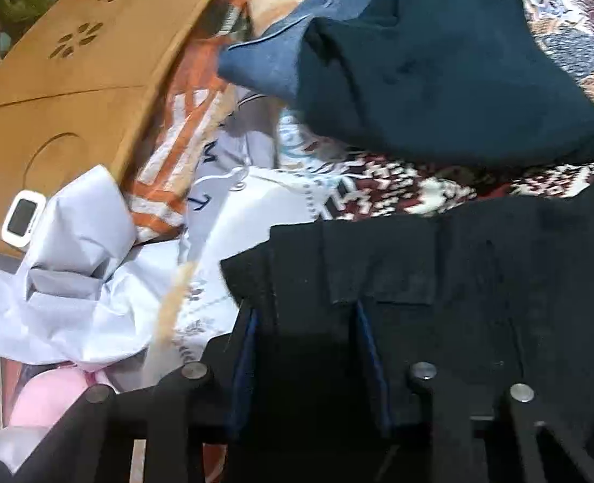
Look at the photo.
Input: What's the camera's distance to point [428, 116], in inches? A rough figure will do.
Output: 7 in
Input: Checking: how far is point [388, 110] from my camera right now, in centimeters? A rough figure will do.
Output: 18 cm
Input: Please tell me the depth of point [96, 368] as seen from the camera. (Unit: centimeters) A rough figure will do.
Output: 18 cm
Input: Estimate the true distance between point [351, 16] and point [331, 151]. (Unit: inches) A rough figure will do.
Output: 4 in
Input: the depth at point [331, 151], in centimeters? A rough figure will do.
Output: 19 cm
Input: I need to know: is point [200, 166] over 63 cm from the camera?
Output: no
